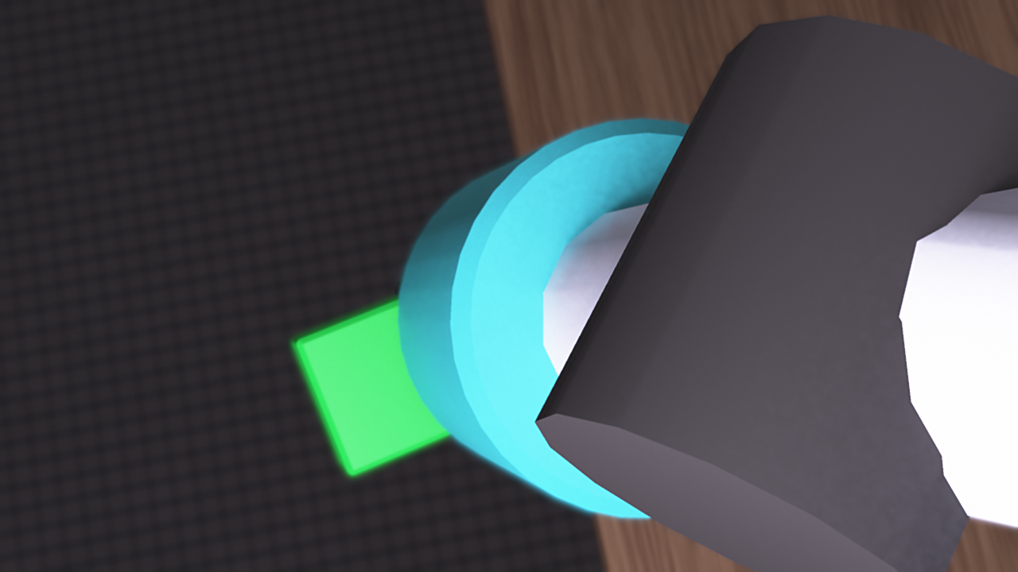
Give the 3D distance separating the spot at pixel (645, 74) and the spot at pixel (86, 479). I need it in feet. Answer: 2.9
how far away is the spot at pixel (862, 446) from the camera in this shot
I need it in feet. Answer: 0.5
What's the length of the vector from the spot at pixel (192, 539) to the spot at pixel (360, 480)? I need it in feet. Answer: 0.5
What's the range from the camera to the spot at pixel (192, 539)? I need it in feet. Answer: 4.4
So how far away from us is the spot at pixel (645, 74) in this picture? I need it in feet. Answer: 2.2
